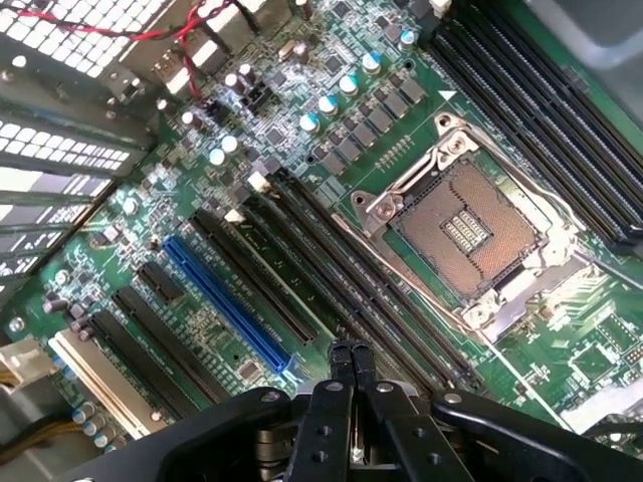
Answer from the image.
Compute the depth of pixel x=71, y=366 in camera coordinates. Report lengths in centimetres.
Looks like 21.0 cm.
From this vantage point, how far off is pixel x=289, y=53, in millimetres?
Around 199 mm.
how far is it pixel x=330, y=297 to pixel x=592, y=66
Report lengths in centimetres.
approx 16.6 cm
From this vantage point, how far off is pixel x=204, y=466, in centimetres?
8.4 cm from the camera.
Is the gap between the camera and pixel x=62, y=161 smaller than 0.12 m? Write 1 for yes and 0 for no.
0
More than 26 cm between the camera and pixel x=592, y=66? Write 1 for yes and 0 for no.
0
